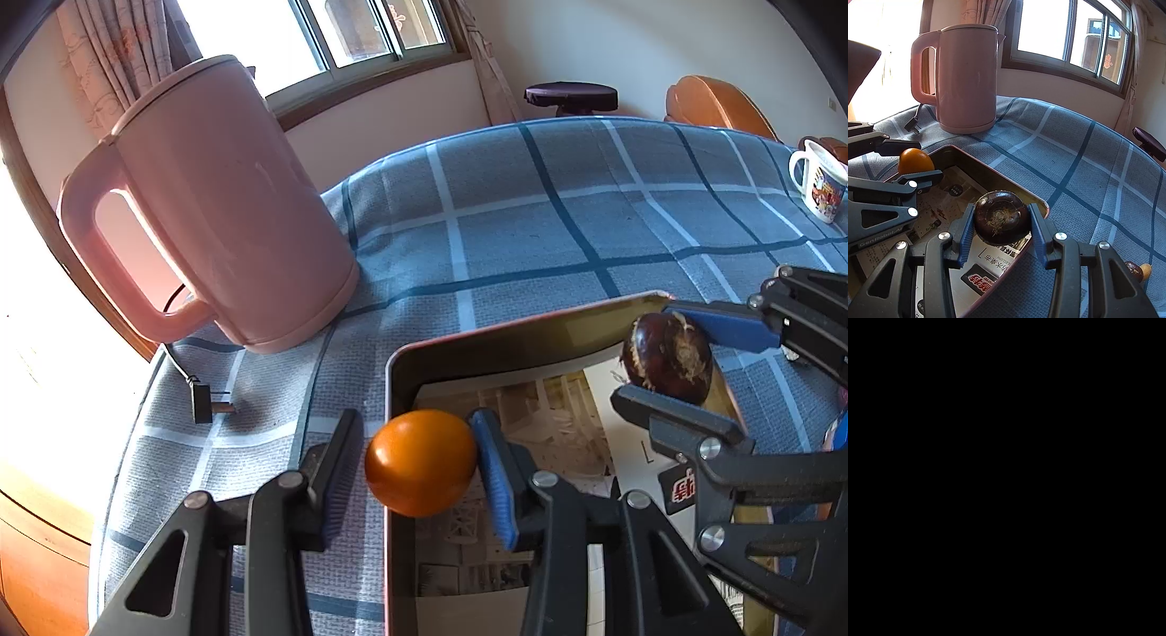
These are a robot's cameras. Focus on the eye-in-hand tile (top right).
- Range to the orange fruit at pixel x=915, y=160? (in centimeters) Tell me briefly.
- 12.3 centimetres, roughly.
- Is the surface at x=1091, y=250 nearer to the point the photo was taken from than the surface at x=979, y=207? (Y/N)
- Y
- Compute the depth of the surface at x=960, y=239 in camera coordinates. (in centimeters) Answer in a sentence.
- Its depth is about 7.0 centimetres.
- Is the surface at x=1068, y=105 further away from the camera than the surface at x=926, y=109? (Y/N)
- Y
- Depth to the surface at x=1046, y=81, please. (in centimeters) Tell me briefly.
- 107.7 centimetres.
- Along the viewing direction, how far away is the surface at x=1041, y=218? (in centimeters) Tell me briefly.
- About 9.2 centimetres.
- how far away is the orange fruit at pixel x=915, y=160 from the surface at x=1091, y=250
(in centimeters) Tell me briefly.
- Close to 15.5 centimetres.
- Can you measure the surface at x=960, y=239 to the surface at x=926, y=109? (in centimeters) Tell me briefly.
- About 37.6 centimetres, straight-line.
